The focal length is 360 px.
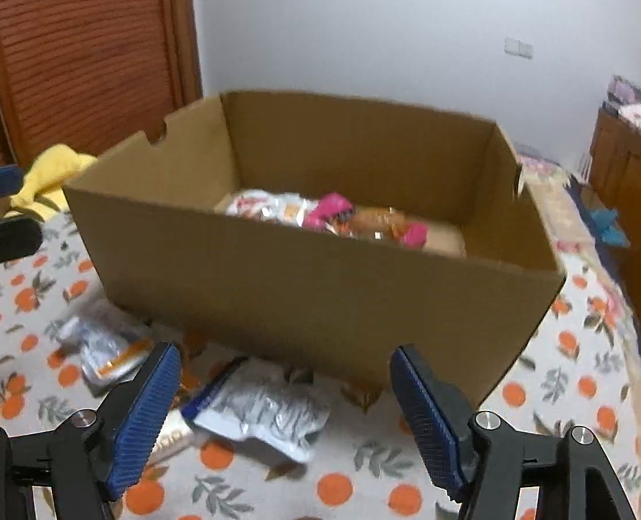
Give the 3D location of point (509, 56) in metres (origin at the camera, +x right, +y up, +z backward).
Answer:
(1.087, 1.110, -1.537)

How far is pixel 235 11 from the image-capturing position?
1.743m

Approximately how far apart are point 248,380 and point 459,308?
5.34 inches

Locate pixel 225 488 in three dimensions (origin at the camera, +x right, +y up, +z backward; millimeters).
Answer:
(-52, -133, -170)

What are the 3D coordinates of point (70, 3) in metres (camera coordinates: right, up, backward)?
(-0.640, 0.686, -0.573)

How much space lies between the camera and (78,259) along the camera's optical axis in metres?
0.318

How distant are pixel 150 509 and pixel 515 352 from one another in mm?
224

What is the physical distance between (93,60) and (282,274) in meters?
1.011

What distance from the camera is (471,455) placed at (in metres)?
0.069

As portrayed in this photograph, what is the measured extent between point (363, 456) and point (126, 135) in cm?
112.6

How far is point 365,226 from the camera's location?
32.0cm

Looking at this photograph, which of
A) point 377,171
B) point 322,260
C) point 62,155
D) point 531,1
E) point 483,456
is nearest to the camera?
point 483,456

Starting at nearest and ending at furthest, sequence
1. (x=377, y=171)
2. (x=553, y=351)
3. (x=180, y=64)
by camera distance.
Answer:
(x=553, y=351), (x=377, y=171), (x=180, y=64)

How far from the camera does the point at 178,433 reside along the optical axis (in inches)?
7.12

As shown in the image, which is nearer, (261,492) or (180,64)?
(261,492)

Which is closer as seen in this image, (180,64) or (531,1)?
(180,64)

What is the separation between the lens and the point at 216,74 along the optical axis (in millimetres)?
2053

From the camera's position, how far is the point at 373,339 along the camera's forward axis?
19.2 centimetres

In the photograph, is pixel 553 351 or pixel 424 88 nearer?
pixel 553 351

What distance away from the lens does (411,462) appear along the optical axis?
18.6cm

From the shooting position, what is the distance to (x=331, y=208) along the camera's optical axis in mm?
344

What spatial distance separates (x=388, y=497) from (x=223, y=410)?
112 millimetres

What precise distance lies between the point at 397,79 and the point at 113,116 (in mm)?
1549
